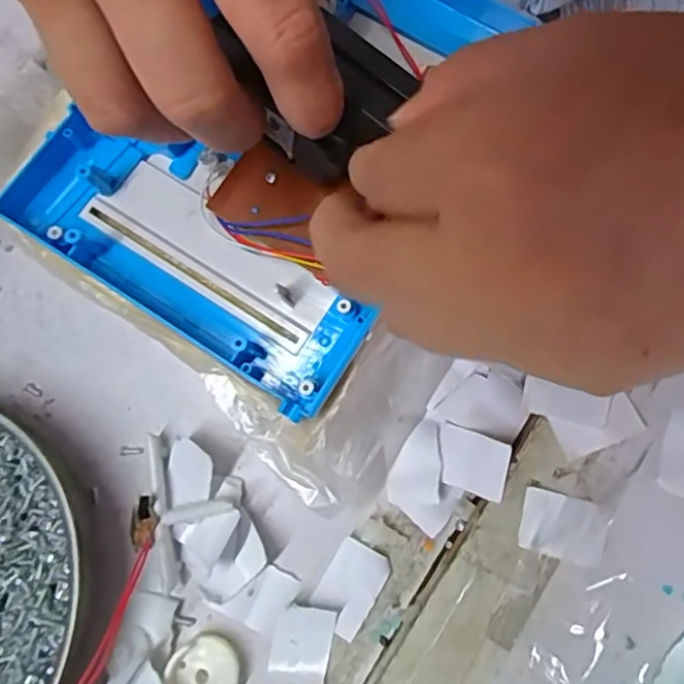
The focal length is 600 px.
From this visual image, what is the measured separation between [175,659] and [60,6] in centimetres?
20.1

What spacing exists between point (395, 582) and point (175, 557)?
79 millimetres

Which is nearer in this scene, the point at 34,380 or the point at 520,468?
the point at 520,468

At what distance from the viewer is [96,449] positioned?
0.804ft

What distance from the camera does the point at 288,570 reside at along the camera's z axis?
231 mm

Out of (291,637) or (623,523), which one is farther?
(291,637)

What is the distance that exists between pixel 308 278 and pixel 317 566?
0.10 metres

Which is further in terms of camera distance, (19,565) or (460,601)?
(19,565)

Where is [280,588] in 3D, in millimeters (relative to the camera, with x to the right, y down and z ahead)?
(-20, 85, 230)

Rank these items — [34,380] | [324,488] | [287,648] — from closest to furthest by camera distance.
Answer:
[324,488]
[287,648]
[34,380]

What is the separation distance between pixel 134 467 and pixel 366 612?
0.326 feet

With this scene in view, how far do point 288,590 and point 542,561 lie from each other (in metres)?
0.09

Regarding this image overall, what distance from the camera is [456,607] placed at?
0.687 feet

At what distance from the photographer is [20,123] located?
0.26m

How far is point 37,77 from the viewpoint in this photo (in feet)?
0.85

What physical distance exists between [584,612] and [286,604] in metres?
0.10

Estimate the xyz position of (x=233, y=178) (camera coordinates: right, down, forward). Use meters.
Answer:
(-0.038, -0.058, 0.212)

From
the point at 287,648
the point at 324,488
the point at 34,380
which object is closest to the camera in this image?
the point at 324,488

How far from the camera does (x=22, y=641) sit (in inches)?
8.96

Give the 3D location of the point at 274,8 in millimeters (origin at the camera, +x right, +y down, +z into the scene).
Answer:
(-16, -78, 134)

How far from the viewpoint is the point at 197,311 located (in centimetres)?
21.6

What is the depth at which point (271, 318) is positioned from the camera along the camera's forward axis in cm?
21.3

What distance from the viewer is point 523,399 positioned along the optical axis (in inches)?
8.50
